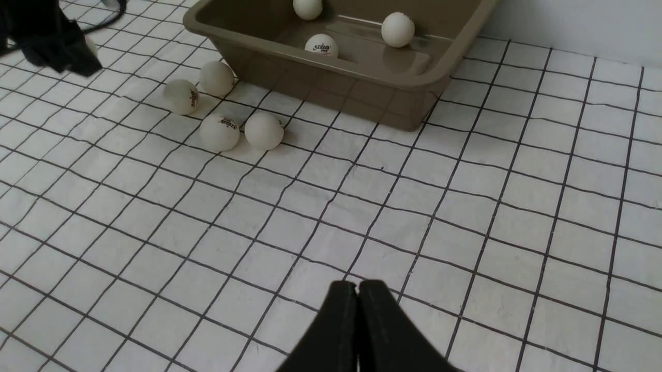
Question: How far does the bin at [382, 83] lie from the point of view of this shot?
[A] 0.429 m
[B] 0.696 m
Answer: A

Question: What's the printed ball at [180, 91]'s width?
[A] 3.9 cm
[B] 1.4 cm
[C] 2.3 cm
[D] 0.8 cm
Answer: A

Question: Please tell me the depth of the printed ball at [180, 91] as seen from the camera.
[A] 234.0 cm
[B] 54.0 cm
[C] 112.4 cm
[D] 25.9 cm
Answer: B

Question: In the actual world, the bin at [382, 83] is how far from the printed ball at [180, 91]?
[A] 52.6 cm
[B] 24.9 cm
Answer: B

